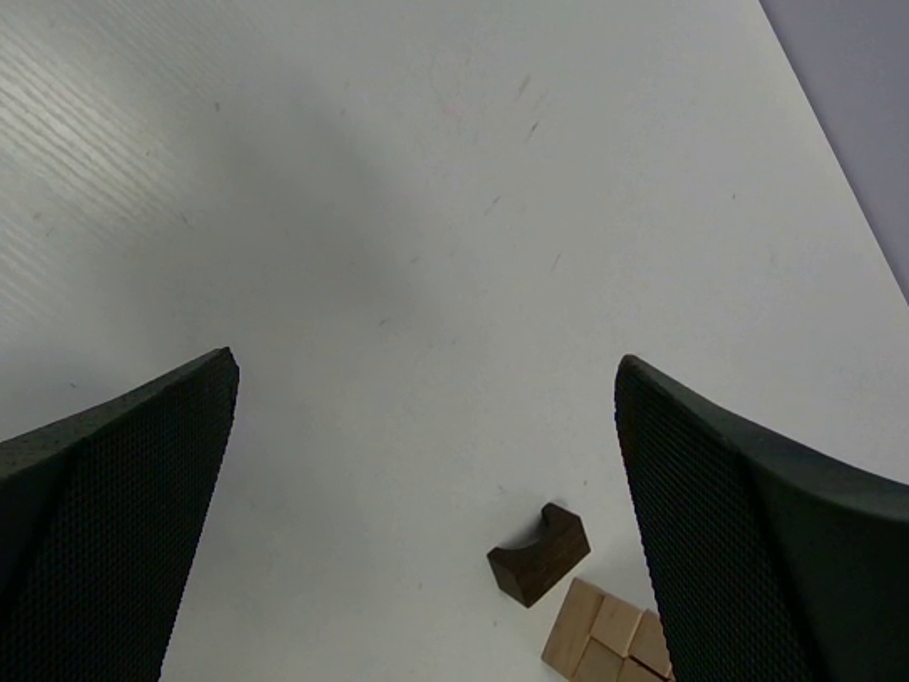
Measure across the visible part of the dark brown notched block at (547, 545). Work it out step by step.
Real size ~ 6.9 cm
Edge pixels: (499, 589), (579, 517)
Size in the image = sqrt((579 - 499)**2 + (589 - 517)**2) = 108 px
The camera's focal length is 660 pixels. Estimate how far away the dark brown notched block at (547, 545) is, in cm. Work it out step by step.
Distance = focal length * real size / size in the image = 660 * 6.9 / 108 = 42.2 cm
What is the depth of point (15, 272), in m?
0.27
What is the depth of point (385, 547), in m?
0.38
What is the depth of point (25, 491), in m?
0.08
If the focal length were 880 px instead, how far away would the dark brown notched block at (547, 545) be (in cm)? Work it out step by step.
Distance = focal length * real size / size in the image = 880 * 6.9 / 108 = 56.2 cm
